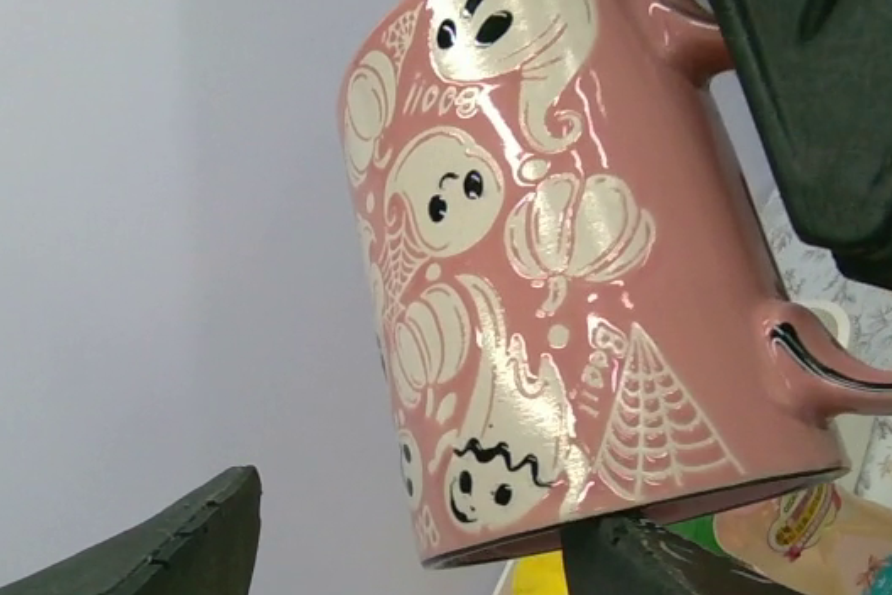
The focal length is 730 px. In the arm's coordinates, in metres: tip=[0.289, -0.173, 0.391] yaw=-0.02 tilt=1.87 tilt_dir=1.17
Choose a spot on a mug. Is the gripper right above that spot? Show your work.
Mug: pixel (619, 379)
Spot straight below the gripper: (412, 493)
Offset right in the image ~ 0.047 m
Offset up in the image ~ -0.019 m, after correcting for the viewing angle (in raw pixels, the point is above the landing spot)
Image right, in the arm's axes = (cos(yaw), sin(yaw)) = (cos(-0.02), sin(-0.02)) = (1.000, -0.020)
Image up, in the arm's axes = (-sin(yaw), cos(yaw)) = (0.020, 1.000)
Move = offset right * image right + offset up * image up = 0.047 * (1.000, -0.020) + (-0.019) * (0.020, 1.000) = (0.047, -0.020) m
Target = tip + move = (0.289, -0.173) + (0.047, -0.020) = (0.336, -0.193) m
Distance to move = sqrt(0.047**2 + (-0.020)**2) = 0.051 m
Lined up (within 0.02 m)? 0.051 >= 0.02, so no
